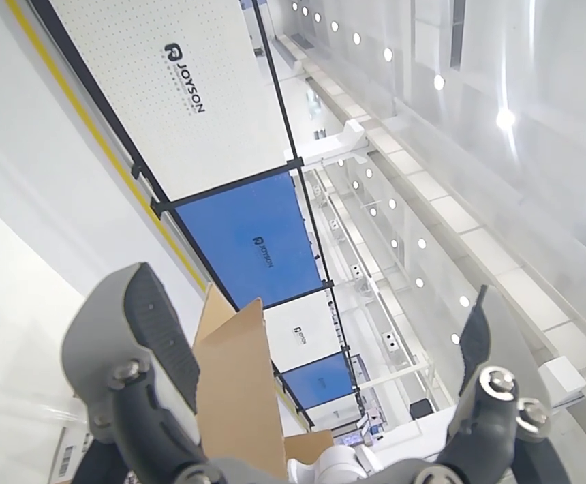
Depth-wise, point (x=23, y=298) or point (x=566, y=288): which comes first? The closer one is point (x=23, y=298).
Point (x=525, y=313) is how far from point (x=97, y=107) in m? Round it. The distance is about 8.7 metres.
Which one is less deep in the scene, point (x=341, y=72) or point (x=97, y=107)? Point (x=97, y=107) is nearer.
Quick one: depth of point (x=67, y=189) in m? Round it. 1.6 metres from the camera.
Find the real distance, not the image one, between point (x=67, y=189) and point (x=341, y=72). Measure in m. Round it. The distance is about 13.3 metres.
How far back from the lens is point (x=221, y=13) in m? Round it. It's about 1.9 metres away.
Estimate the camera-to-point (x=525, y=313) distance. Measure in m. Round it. Close to 7.1 metres.
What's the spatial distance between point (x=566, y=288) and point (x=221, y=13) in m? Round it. ~9.1 metres
